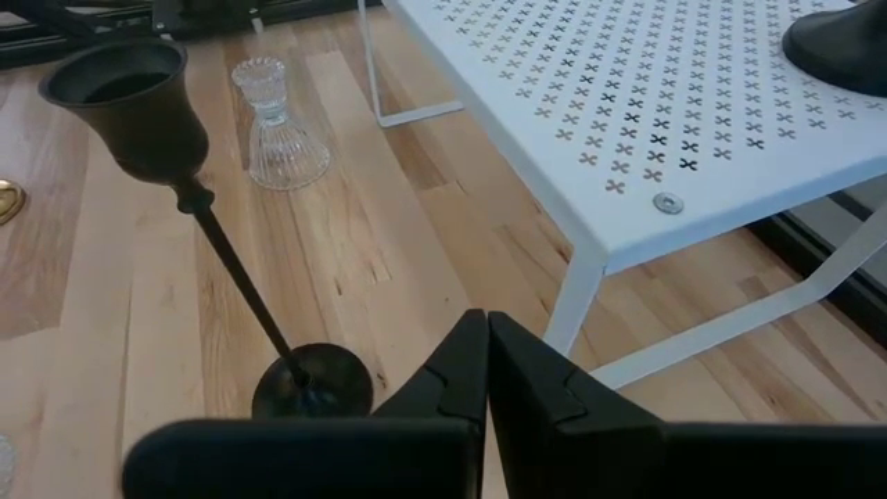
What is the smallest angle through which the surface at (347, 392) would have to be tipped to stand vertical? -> approx. 68°
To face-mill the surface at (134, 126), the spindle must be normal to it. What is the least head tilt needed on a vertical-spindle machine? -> approx. 76°
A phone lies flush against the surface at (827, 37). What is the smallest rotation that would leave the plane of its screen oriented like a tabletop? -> approx. 20°
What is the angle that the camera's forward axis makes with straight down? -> approx. 40°
